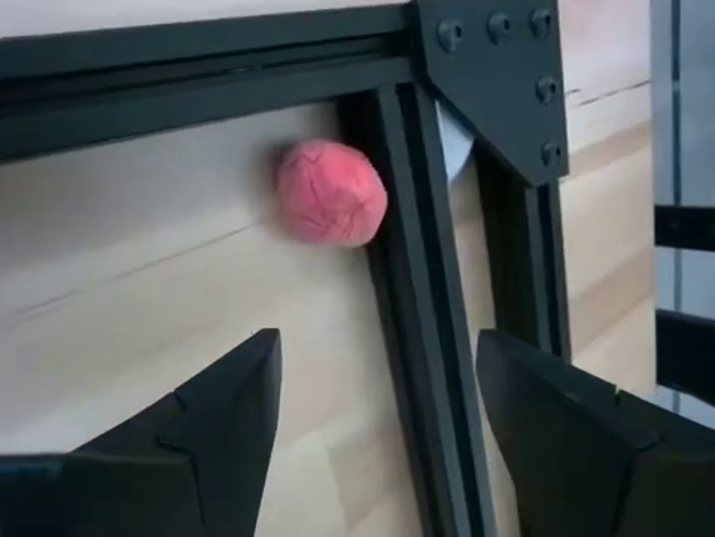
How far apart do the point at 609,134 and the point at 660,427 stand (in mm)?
201

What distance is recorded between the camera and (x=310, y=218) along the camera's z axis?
125 mm

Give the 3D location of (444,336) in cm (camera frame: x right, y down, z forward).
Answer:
(2.8, 2.2, 15.9)

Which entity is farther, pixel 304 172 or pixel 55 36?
pixel 304 172

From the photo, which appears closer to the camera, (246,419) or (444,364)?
(246,419)

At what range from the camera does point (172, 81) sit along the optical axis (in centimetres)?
10.0

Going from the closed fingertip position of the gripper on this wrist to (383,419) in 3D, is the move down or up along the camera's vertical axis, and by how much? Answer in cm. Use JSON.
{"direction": "down", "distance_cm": 3.5}

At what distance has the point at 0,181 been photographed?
0.099m

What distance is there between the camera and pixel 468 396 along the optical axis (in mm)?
165

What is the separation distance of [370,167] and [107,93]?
64 mm

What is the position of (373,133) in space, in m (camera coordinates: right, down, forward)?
(0.004, -0.037, 0.135)

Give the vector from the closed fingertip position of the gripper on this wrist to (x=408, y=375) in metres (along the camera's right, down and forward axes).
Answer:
(0.009, 0.017, 0.055)

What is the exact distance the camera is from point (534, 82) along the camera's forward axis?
0.157 m

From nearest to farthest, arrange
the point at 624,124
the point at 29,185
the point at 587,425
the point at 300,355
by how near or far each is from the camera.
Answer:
the point at 587,425 < the point at 29,185 < the point at 300,355 < the point at 624,124

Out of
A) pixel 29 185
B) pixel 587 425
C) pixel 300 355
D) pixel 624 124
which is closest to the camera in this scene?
pixel 587 425

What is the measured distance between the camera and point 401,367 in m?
0.167

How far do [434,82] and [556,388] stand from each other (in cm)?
9.0

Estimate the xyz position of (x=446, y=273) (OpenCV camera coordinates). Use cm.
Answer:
(2.7, 0.2, 15.1)

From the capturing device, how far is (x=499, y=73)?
147 millimetres

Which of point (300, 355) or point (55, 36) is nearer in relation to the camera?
point (55, 36)

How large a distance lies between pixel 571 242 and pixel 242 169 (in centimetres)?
16.0

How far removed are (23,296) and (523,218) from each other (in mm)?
151

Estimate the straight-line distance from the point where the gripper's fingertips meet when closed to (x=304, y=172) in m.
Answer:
0.050

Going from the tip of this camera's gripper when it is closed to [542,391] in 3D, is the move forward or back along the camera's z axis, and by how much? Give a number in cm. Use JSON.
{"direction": "back", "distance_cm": 3.0}

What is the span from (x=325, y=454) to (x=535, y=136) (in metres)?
0.125

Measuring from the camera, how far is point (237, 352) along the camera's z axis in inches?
3.55

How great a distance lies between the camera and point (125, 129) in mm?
97
